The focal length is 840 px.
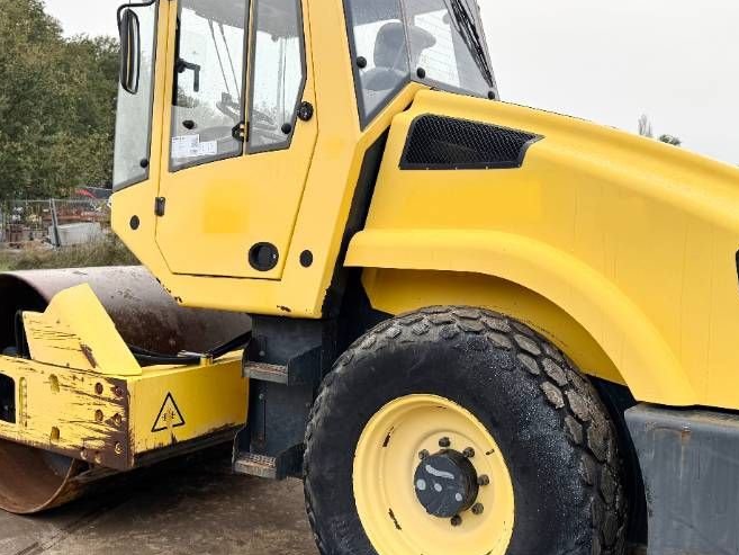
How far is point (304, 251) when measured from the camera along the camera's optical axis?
3163mm

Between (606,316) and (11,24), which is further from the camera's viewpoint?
(11,24)

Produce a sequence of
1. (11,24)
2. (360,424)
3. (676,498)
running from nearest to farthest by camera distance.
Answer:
(676,498), (360,424), (11,24)

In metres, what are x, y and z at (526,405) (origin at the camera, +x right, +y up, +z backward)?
(0.47, -0.38, -2.50)

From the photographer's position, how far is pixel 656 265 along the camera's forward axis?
2.46 metres

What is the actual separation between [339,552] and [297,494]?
5.38ft

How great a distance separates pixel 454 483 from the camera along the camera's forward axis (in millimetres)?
2701

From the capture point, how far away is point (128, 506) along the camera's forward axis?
4332mm

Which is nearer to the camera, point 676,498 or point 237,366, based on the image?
point 676,498

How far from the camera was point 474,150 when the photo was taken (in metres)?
2.87

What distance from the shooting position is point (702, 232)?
2.39m

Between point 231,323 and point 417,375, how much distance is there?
6.37 ft

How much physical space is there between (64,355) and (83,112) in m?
32.8

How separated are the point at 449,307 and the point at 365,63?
3.34ft

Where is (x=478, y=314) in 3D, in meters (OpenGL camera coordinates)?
(0.35, -0.12, -2.69)

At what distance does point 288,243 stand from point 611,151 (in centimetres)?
125

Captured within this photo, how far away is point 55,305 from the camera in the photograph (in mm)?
3657

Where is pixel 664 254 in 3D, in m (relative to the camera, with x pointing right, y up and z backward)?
(0.88, 0.07, -2.44)

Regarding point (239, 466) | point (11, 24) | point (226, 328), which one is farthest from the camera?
point (11, 24)

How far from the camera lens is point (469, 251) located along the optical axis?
2.75 metres

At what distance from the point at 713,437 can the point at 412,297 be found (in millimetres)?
1224

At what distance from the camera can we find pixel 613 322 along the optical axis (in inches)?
97.2

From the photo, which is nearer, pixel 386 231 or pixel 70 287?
pixel 386 231
